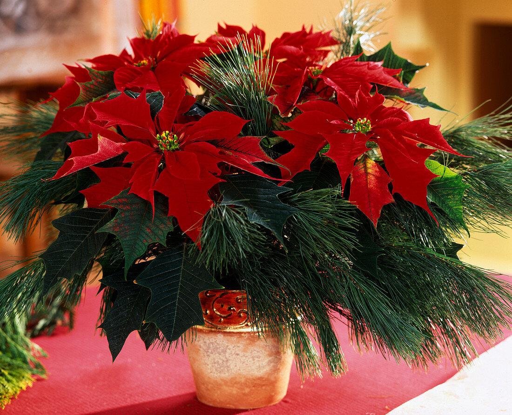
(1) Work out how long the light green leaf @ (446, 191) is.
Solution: 10.0 cm.
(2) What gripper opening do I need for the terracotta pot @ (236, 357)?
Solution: 12.0 cm.
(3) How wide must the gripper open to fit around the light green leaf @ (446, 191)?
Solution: 5.0 cm.
